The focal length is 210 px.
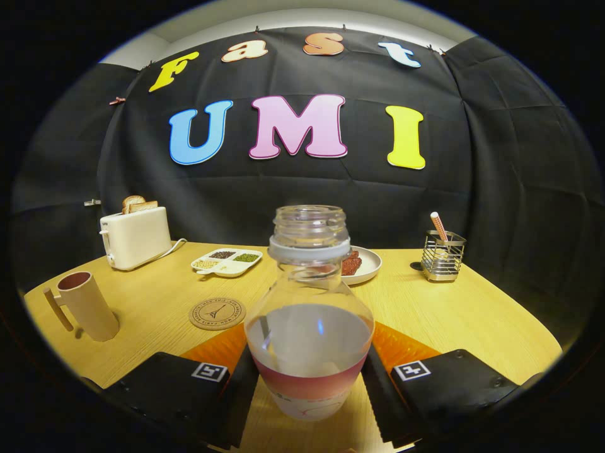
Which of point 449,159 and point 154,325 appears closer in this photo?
point 154,325

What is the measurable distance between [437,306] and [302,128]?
2.295ft

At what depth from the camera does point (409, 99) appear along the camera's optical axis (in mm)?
586

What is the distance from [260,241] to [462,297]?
0.64m

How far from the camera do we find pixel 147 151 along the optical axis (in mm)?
701

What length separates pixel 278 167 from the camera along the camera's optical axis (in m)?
0.68

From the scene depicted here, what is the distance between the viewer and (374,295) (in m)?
0.31

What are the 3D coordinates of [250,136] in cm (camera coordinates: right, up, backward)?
(-19.0, 37.2, -66.4)

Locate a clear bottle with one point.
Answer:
(309, 314)

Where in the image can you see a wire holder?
(443, 255)

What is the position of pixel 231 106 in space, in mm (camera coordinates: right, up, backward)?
(-284, 543, -647)

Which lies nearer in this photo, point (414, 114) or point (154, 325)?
point (154, 325)

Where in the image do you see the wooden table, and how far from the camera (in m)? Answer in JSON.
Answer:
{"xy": [452, 314], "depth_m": 0.222}

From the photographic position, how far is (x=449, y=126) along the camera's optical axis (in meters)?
0.59

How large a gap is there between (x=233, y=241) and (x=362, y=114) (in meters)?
0.72

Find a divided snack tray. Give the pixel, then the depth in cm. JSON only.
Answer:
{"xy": [227, 261], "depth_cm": 45.6}

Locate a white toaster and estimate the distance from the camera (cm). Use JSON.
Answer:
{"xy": [135, 237], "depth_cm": 41.0}

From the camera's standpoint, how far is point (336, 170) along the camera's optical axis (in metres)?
0.66

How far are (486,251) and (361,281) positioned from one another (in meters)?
0.62

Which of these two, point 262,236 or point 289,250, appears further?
point 262,236

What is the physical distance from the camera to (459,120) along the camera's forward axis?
576 mm

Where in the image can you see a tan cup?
(87,305)

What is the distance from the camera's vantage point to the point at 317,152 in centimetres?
65.7
